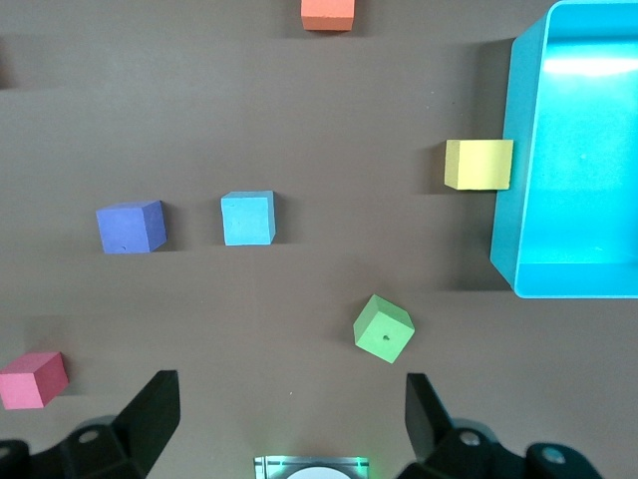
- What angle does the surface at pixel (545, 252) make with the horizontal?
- 1 deg
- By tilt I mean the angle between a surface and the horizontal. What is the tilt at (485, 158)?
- 2 deg
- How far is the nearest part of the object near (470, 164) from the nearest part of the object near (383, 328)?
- 7 in
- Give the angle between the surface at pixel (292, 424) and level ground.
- 0 deg
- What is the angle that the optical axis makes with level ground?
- 75 deg
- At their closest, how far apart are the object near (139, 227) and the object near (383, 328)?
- 12 in
